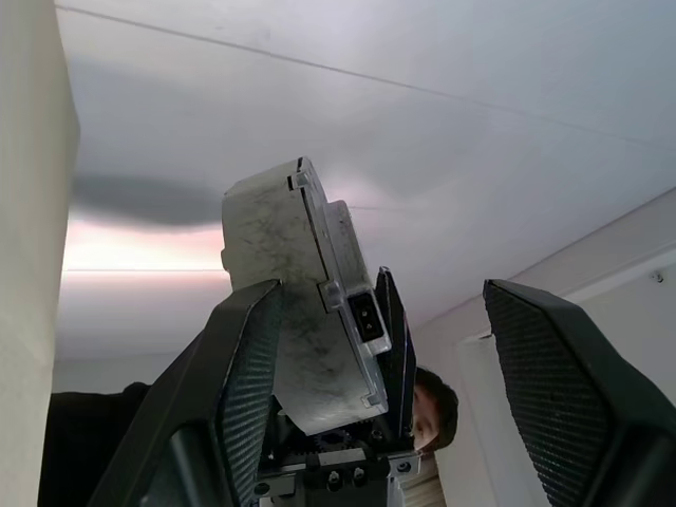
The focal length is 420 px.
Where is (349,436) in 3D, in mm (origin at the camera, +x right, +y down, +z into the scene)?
(4, 74, 170)

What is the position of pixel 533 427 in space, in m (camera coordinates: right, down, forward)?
(0.037, 0.033, 0.079)

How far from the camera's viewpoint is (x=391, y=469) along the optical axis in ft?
0.541

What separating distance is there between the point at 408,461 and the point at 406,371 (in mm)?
38

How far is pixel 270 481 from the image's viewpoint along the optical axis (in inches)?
6.25

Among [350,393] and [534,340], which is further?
[350,393]

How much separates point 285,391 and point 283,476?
0.213 ft

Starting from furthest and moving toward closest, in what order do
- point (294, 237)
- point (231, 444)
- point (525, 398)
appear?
1. point (294, 237)
2. point (525, 398)
3. point (231, 444)

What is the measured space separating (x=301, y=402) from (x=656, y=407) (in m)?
0.087

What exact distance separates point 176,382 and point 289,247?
2.07 inches

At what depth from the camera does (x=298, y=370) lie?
11.5 cm

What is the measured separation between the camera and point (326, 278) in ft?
0.353

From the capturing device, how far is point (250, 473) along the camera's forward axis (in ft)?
0.228

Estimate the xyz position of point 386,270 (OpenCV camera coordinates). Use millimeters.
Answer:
(18, 6, 154)

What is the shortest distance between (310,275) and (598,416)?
0.225ft

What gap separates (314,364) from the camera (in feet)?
0.373

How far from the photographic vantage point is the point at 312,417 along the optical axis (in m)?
0.125

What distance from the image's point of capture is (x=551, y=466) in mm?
73

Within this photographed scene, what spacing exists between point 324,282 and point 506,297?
0.144 ft

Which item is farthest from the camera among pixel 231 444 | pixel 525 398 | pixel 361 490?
pixel 361 490

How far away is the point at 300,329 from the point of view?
11.1 cm

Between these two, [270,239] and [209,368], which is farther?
[270,239]

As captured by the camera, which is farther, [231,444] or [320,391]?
[320,391]
